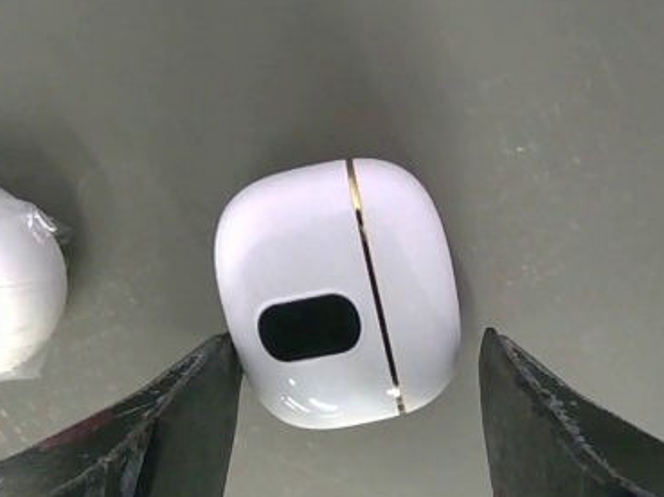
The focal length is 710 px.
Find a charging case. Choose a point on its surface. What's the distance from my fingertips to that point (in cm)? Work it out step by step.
Where the fingertips would meet: at (360, 348), depth ≈ 14.9 cm
Charging case: at (337, 287), depth ≈ 12.2 cm
Forward = object depth - fingertip depth = 12.2 - 14.9 = -2.7 cm
Right of the fingertips ≈ -0.3 cm
Down from the fingertips ≈ -1.4 cm
Straight-line distance = √(forward² + right² + down²) = √((-2.7)² + (-0.3)² + (-1.4)²) = 3.1 cm
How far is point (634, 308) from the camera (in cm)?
15.8
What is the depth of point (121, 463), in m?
0.08
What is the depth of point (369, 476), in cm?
16.7
